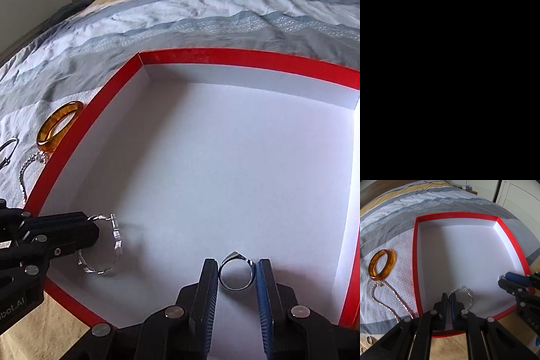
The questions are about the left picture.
camera depth of point 177,300: 8.5 cm
point 354,259 compared to point 96,220, nearer: point 354,259
closest to lens, point 109,306 or point 304,346: point 304,346
more distant: point 152,289 or point 288,81: point 288,81
point 109,306 → point 304,346 length: 11.2 cm
true distance point 96,220 to point 288,81: 17.6 cm
point 152,289–point 354,259 distance: 10.6 cm
